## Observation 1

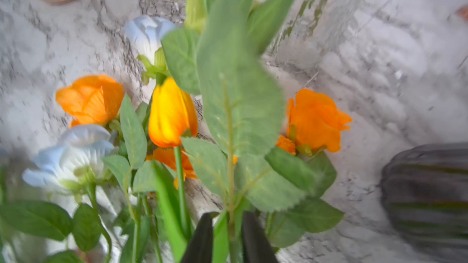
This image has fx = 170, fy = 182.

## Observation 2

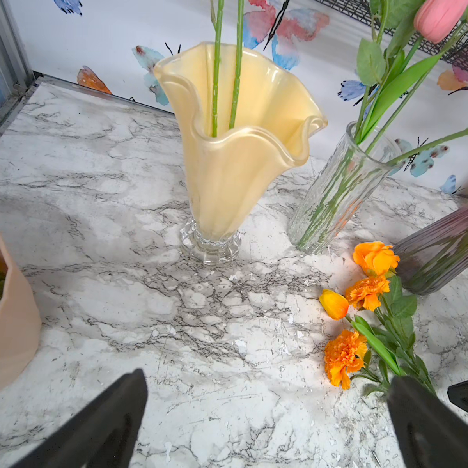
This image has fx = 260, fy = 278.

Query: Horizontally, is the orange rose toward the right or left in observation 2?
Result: right
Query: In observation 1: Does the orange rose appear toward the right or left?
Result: right
